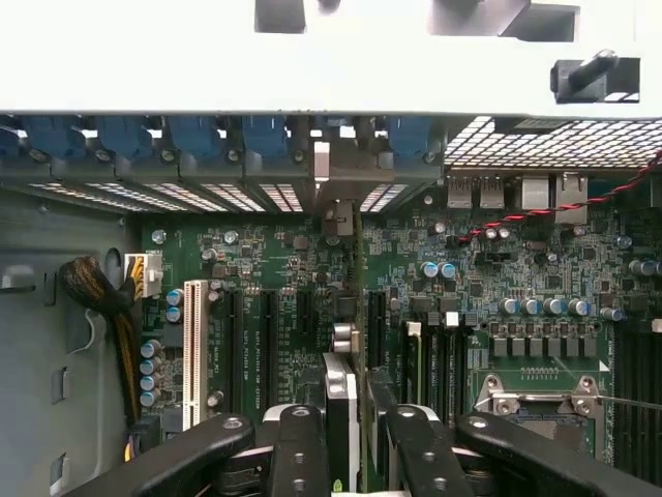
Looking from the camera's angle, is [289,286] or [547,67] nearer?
[547,67]

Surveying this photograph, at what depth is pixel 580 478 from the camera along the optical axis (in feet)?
0.255

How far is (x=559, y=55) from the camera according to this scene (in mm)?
88

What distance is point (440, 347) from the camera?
23.3 centimetres

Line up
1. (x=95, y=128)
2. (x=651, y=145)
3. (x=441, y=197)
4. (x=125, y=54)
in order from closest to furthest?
1. (x=125, y=54)
2. (x=95, y=128)
3. (x=651, y=145)
4. (x=441, y=197)

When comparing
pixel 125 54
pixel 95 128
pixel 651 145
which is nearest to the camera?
pixel 125 54

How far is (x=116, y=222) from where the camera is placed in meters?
0.222

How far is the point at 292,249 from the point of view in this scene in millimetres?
237

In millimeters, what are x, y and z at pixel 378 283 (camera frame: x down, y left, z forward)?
(17, -28, 237)

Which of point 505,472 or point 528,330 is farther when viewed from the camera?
point 528,330

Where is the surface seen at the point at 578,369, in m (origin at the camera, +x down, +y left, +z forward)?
(0.068, -0.146, 0.237)

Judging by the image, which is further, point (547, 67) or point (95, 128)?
point (95, 128)

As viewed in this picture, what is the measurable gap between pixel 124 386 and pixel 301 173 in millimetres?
176

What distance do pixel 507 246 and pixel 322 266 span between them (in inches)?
4.28

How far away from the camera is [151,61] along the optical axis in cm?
8.6

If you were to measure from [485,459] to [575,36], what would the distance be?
0.229 meters

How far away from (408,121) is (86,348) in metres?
0.177

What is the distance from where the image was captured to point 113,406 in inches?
8.65

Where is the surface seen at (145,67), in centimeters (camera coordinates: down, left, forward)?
(-3.9, 3.9, 8.6)

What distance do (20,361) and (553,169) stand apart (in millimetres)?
251

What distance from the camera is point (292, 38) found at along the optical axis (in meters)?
0.086

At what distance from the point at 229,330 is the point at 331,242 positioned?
3.05 inches

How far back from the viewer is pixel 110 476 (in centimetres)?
7.7
